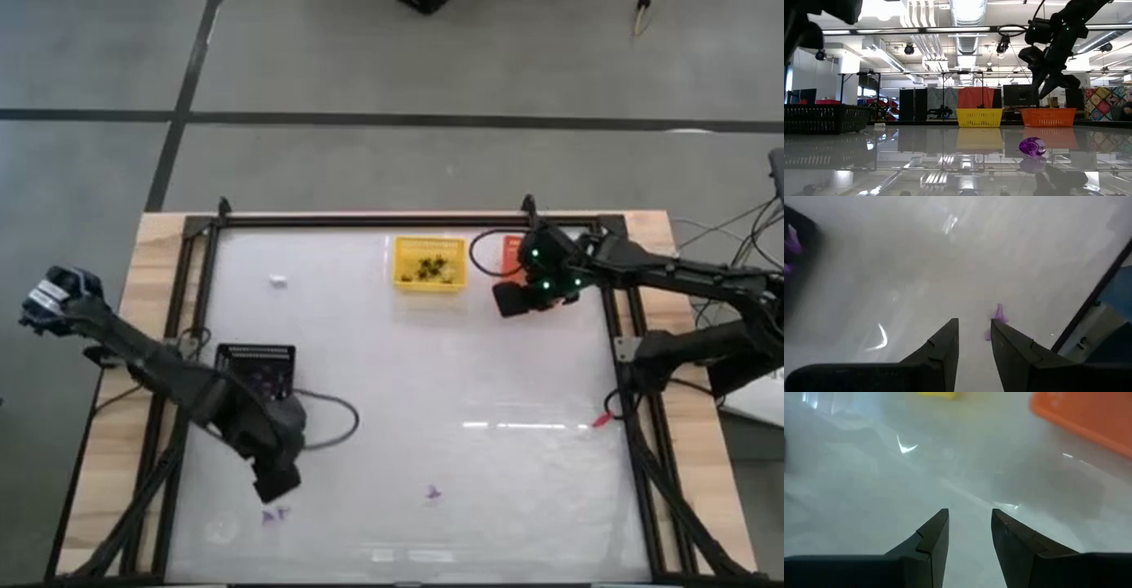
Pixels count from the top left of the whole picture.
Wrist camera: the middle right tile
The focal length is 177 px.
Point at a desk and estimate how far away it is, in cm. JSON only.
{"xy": [947, 266], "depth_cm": 19.7}
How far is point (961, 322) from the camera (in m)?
0.223
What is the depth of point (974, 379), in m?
0.260
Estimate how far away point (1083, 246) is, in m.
0.230
